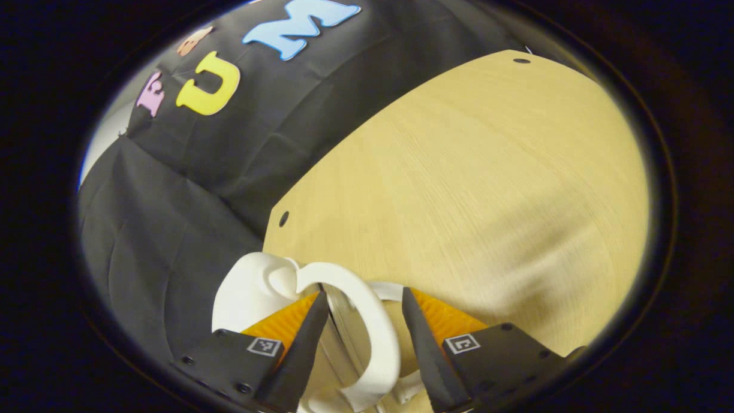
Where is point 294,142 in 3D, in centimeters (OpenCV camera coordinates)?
(-32.2, -32.5, 77.1)

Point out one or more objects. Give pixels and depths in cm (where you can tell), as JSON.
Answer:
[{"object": "light wooden table", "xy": [471, 173], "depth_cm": 19.4}, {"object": "small white suitcase", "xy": [249, 287]}]

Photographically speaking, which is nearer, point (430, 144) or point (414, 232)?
point (414, 232)

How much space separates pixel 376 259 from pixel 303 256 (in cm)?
19.5

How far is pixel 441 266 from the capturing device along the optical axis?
0.166 m

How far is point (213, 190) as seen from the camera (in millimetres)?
989

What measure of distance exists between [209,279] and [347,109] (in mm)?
1197

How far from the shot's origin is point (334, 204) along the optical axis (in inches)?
14.89

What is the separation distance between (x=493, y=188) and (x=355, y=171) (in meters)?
0.283

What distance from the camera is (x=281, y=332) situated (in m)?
0.083

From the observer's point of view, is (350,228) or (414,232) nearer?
(414,232)

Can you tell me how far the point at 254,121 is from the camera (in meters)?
0.701

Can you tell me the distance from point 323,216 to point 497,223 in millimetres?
318

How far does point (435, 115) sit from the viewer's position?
30.4 cm

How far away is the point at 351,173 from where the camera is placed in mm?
406

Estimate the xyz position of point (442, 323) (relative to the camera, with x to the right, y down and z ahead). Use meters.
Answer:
(0.047, 0.081, 0.091)

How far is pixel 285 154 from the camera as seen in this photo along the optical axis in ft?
2.651
